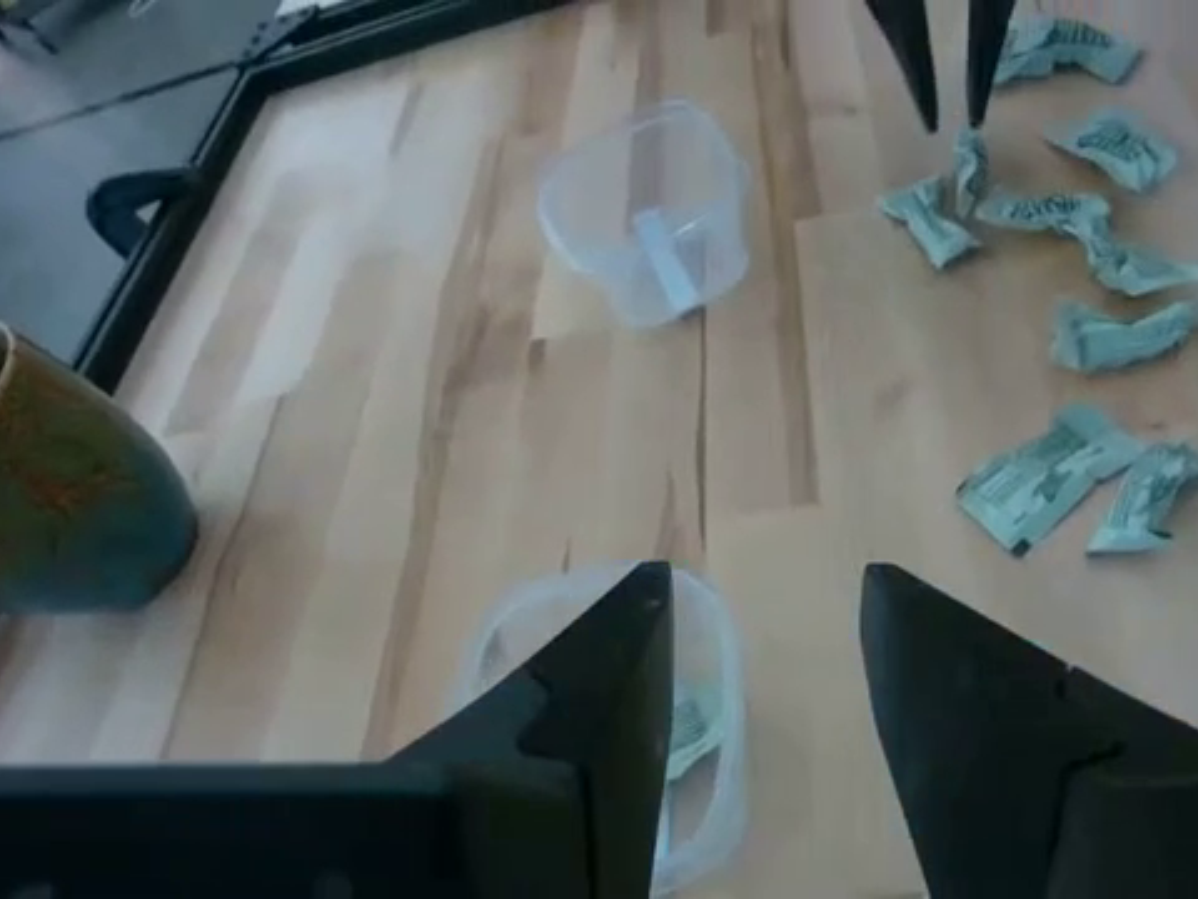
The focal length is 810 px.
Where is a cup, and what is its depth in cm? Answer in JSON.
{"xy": [43, 513], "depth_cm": 29.9}
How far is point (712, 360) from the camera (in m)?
0.348
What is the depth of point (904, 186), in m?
0.372
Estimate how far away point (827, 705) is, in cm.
25.3
